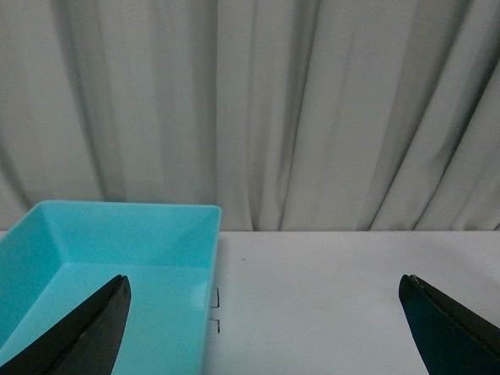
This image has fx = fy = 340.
Query: How far in the gripper's pointing direction does the turquoise rectangular plastic bin at (x=67, y=248) lie beyond the fingertips in millimeters?
Result: Moving straight along its axis, the tool tip reaches the level of the turquoise rectangular plastic bin at (x=67, y=248) after 306 mm.
Query: How far is the turquoise rectangular plastic bin at (x=67, y=248) displaced sideways from the gripper fingers in millimeters?
Result: Compared with the fingertips, the turquoise rectangular plastic bin at (x=67, y=248) sits off to the side by 238 mm to the left.
